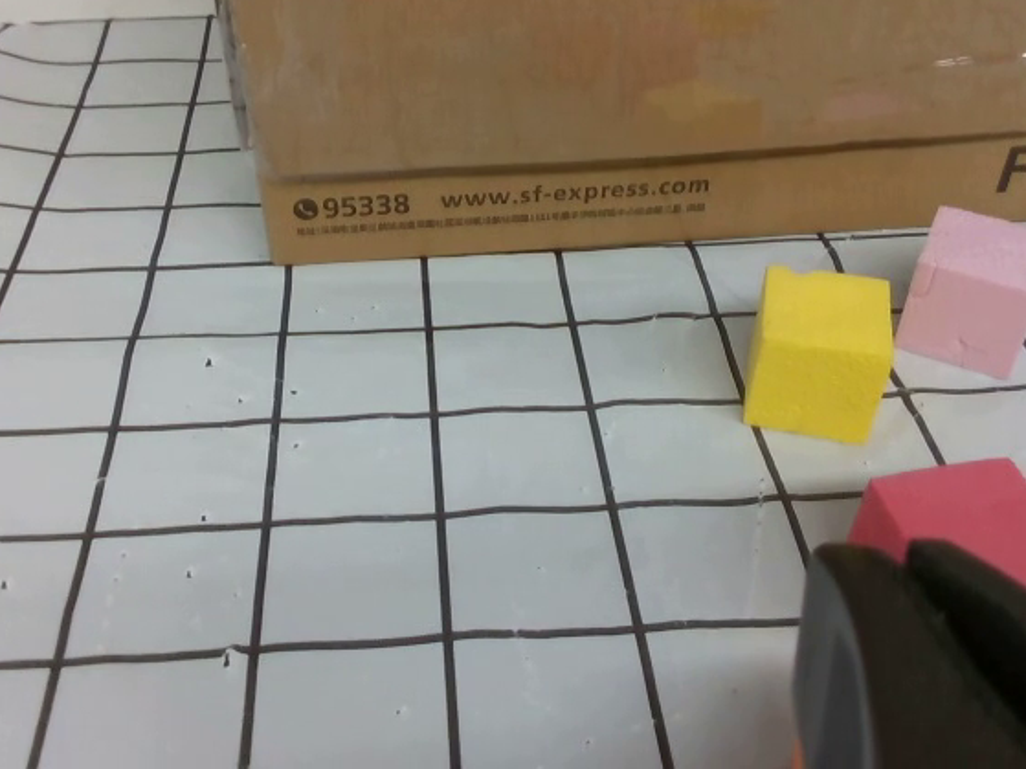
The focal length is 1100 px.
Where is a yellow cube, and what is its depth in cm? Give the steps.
Pixel: (821, 345)
Opposite edges: (806, 433), (836, 274)
Size in the image = √((836 − 806)² + (433 − 274)²) = 162 px
True size ≈ 5.0 cm
Distance = focal length × true size / size in the image = 1100 × 5.0 / 162 = 34.0 cm
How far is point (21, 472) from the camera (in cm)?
33.7
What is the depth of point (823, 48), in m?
0.37
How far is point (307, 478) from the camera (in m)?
0.34
